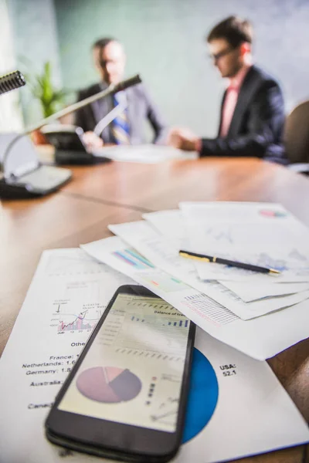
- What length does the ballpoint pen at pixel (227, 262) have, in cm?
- About 13.0 centimeters.
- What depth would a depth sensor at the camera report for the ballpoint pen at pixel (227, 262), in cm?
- About 55.4 centimeters.
